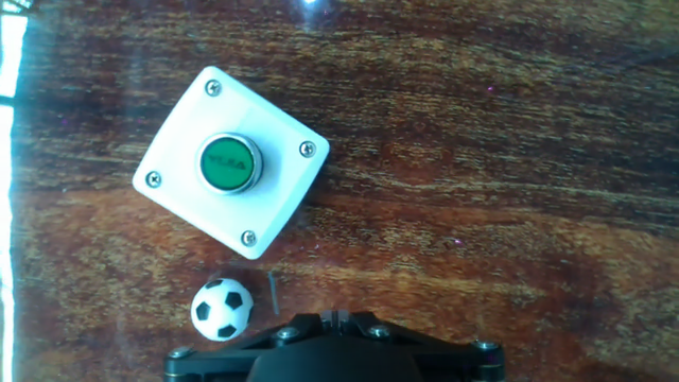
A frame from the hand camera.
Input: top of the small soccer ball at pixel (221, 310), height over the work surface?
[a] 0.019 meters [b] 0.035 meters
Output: b
